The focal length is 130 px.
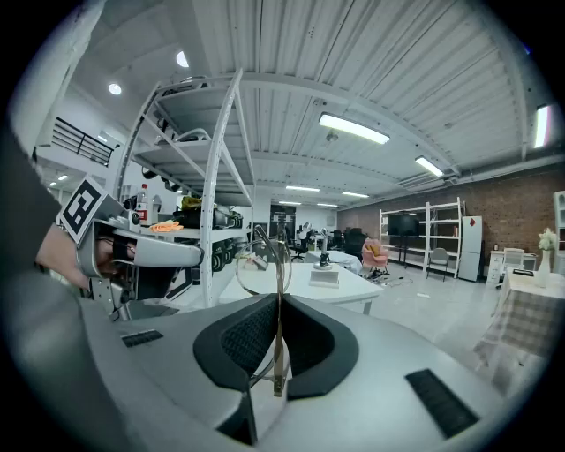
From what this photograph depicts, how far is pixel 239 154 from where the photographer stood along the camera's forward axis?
4.351 feet

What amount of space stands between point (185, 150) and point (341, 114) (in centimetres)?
227.4

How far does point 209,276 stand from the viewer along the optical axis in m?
0.483

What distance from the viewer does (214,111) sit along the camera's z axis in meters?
0.720

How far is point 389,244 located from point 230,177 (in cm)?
531.8

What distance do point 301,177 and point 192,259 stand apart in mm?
4655

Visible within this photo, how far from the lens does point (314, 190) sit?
177.23 inches

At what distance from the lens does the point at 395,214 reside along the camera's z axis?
3.749 m

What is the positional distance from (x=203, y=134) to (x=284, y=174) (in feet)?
12.246

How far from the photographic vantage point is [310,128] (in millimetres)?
2105

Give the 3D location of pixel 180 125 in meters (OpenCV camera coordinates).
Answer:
(-0.848, -0.819, 0.784)

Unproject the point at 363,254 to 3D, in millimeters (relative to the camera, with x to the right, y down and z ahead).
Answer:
(1991, 749, 2967)

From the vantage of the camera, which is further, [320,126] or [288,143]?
[288,143]

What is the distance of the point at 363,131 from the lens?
1534 millimetres

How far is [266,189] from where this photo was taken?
4.878 meters

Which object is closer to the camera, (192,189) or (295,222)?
(192,189)

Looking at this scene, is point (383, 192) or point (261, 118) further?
point (383, 192)
